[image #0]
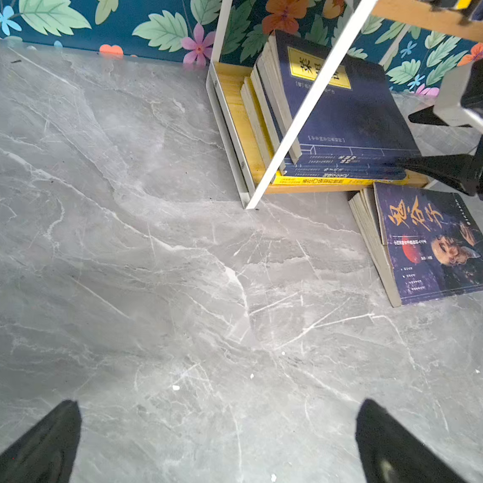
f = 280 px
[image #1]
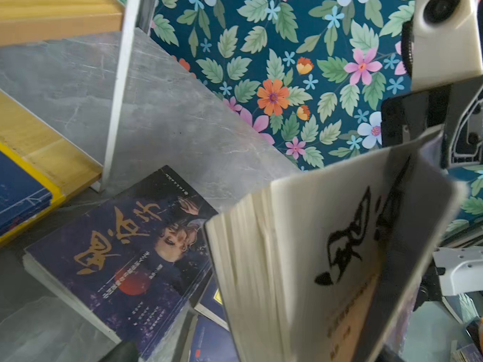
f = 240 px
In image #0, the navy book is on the right.
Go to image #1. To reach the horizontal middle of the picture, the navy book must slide right.
